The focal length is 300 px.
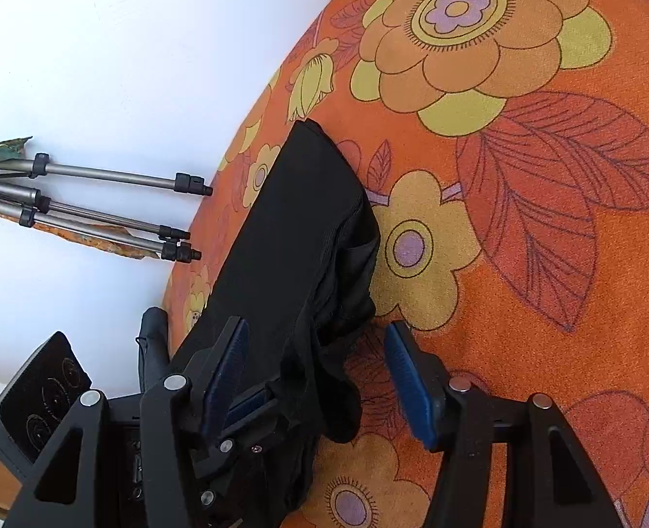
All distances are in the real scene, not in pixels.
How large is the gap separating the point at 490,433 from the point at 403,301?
0.247 ft

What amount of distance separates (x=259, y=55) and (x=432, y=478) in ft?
1.23

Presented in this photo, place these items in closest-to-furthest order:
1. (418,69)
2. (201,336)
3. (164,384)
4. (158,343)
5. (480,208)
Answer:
(164,384), (480,208), (418,69), (201,336), (158,343)

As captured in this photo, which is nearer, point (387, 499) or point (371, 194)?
point (387, 499)

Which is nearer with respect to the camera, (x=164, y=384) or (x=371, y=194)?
(x=164, y=384)

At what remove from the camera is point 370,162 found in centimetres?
15.4

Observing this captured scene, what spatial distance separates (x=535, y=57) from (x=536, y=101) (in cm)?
2.4

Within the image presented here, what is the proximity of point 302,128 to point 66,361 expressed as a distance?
0.723 feet

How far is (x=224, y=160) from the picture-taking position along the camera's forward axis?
35.9 centimetres

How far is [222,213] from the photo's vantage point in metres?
0.33

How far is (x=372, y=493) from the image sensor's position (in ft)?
0.37

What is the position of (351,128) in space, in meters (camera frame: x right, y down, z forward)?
(0.017, -0.083, 0.171)

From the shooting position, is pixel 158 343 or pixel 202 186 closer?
pixel 202 186

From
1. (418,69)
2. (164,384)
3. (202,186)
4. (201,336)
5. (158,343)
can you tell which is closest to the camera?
(164,384)

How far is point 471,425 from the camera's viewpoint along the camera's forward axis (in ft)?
0.20

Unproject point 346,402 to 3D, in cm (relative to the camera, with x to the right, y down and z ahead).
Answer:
(1.0, 6.2, 12.6)

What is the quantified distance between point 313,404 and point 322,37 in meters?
0.29

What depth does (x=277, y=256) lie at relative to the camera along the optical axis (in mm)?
208

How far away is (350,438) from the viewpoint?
0.13 meters

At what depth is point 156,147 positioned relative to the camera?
31.8 centimetres

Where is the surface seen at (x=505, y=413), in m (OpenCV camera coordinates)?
(0.051, 0.042, 0.065)

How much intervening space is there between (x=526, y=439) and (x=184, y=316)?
0.45 m

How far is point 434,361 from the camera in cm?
9.2
